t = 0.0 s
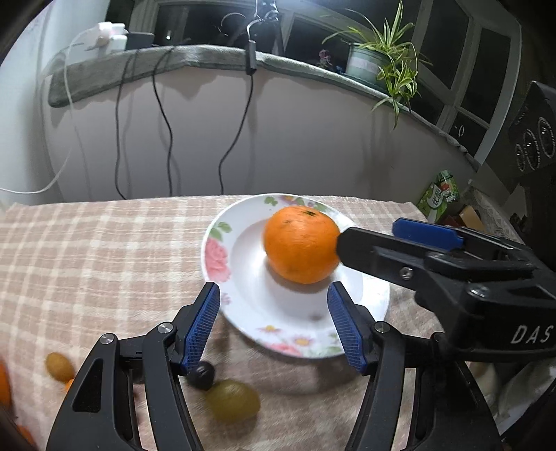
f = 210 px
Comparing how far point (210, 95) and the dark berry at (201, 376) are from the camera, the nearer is the dark berry at (201, 376).
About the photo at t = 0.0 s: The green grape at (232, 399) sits 9.8 cm from the camera.
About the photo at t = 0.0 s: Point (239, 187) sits 48.7 cm from the camera.
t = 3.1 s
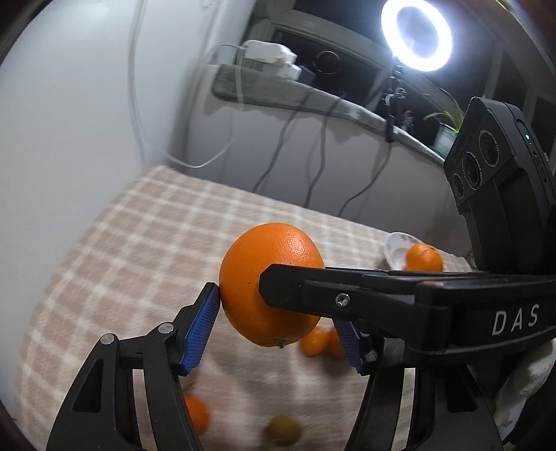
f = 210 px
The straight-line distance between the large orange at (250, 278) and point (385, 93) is 59.4 cm.
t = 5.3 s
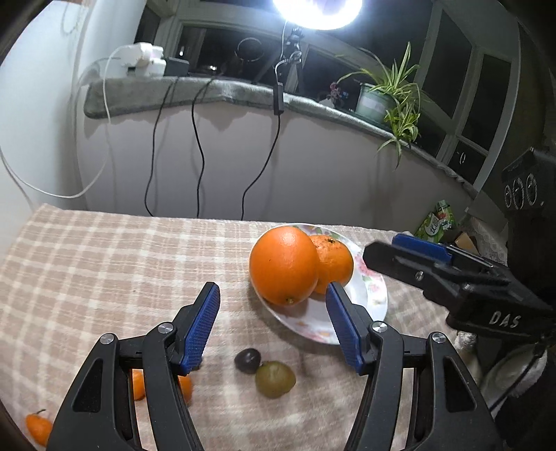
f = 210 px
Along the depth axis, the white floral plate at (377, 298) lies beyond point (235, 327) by 4.0 cm.
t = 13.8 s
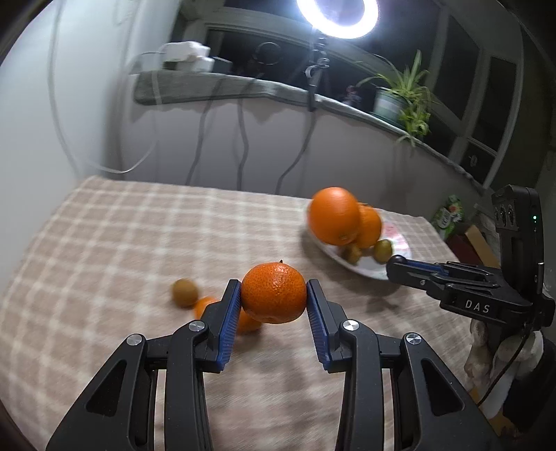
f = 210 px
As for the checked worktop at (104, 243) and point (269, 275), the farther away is the checked worktop at (104, 243).
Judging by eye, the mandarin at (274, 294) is 10.5 cm from the camera.
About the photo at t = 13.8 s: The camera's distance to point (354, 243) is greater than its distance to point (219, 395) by 15.7 cm.
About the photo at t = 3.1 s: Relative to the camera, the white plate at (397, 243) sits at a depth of 32.4 cm.
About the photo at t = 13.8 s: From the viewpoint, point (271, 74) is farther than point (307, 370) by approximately 85.3 cm.
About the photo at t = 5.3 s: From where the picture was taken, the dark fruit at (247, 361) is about 15.5 cm away.
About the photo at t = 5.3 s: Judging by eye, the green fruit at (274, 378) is 14.1 cm from the camera.
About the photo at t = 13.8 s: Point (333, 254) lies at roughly 23.3 cm from the camera.
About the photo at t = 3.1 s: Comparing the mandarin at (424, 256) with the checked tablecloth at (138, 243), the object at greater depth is the mandarin.
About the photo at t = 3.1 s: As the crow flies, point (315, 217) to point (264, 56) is 37.0 cm.
